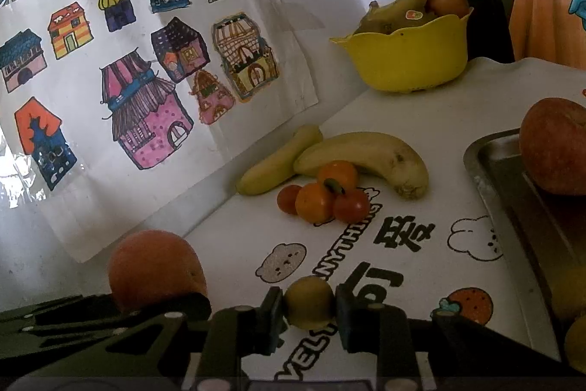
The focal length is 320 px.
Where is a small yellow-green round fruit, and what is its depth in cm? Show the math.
Location: (308, 302)
Edges: (306, 276), (312, 329)
Size in pixels = √((312 − 306)² + (329 − 276)²) = 53 px
Real size ≈ 2.2 cm
Depth = focal length × real size ÷ size in pixels = 320 × 2.2 ÷ 53 = 13.3 cm
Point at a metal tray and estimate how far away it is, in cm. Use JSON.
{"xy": [503, 177], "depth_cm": 20.3}
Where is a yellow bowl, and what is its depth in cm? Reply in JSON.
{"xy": [408, 53], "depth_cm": 34.8}
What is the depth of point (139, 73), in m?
0.252
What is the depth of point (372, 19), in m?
0.401
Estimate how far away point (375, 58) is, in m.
0.379
